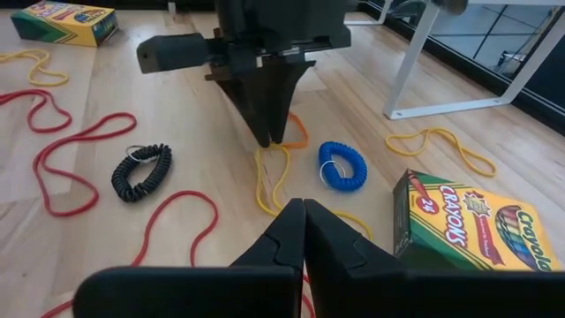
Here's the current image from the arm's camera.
Ranking the black coil at pixel (141, 172) and the crayon box at pixel (478, 224) by depth, the farther comes out as the black coil.
Comparing how far the spot at (416, 275) and the spot at (270, 228) are from the camera, the farther is the spot at (270, 228).
Ranking the spot at (400, 245) and the spot at (311, 147) by depth, the farther comes out as the spot at (311, 147).
The segment joining the spot at (372, 25) and the black coil at pixel (141, 172) has a length of 22 inches.
From the lens, the spot at (372, 25) is about 23 inches away.
The camera sees the spot at (410, 257) at a depth of 7 inches.
